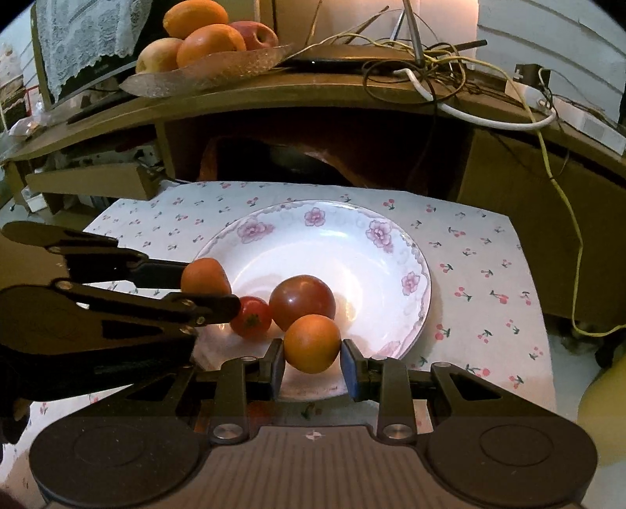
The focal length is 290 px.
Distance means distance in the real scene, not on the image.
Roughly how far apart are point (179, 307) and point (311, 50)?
434 millimetres

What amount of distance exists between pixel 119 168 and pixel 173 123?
107mm

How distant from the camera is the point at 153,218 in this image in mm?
328

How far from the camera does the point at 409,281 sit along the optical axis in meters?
0.200

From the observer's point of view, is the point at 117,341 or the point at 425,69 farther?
the point at 425,69

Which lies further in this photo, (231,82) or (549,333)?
(549,333)

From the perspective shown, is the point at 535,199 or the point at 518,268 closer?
the point at 518,268

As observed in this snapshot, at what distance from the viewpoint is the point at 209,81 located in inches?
10.21

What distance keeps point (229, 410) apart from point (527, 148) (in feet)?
1.095

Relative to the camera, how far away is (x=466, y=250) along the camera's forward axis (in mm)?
248

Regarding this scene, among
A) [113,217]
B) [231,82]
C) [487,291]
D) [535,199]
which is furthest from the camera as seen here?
[113,217]

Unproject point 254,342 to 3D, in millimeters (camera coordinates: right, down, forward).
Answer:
(-41, 45, 191)

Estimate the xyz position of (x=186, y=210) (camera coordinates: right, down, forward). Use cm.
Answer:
(-16.0, -8.2, 33.0)

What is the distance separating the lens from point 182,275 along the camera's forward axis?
6.59 inches

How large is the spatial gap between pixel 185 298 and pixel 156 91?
29.7 centimetres

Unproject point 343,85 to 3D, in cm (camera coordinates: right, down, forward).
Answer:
(2.7, -18.7, 24.0)

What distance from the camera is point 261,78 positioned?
29.8 centimetres

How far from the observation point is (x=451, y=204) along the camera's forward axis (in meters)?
0.296

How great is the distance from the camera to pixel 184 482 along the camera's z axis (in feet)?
0.125

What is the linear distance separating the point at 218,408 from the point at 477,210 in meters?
0.326

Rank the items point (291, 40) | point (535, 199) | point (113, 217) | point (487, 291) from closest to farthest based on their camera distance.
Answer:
1. point (487, 291)
2. point (535, 199)
3. point (113, 217)
4. point (291, 40)

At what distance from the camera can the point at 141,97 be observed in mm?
400

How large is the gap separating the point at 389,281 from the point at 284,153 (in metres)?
0.289
